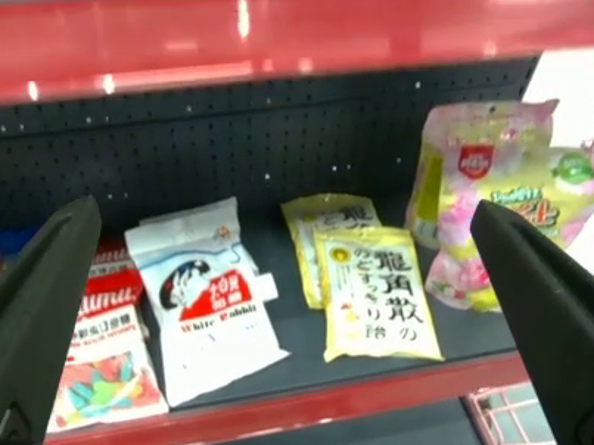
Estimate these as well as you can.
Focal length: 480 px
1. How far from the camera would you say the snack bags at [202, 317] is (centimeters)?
around 53.4 cm
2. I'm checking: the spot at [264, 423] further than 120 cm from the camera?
no
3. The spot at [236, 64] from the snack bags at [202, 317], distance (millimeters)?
around 364 mm
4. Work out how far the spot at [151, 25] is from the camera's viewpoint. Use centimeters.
around 21.5 cm
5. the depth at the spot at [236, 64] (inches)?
around 9.0 in
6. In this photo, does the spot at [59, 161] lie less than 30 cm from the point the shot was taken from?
no
